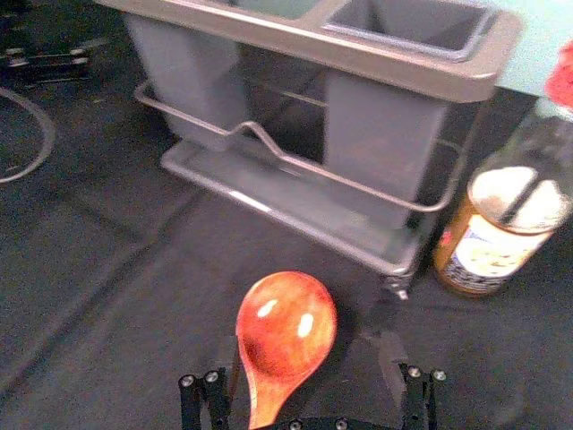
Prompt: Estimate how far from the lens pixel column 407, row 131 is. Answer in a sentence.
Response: The camera is 17.1 cm from pixel column 407, row 131.

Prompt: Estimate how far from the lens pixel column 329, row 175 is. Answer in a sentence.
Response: The camera is 21.3 cm from pixel column 329, row 175.

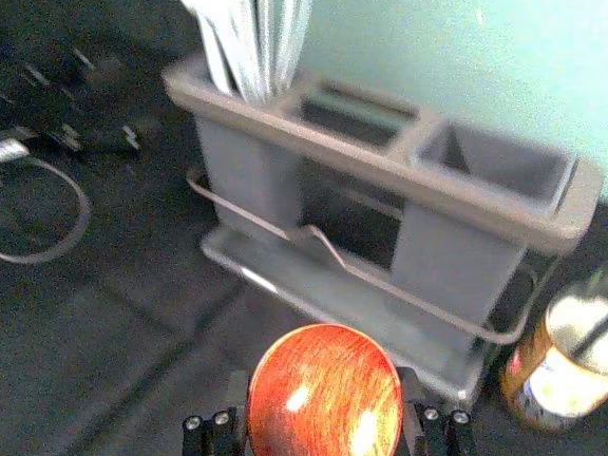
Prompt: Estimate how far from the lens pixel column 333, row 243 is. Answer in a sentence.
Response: The camera is 37.3 cm from pixel column 333, row 243.

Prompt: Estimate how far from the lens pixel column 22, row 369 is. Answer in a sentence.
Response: The camera is 29.5 cm from pixel column 22, row 369.

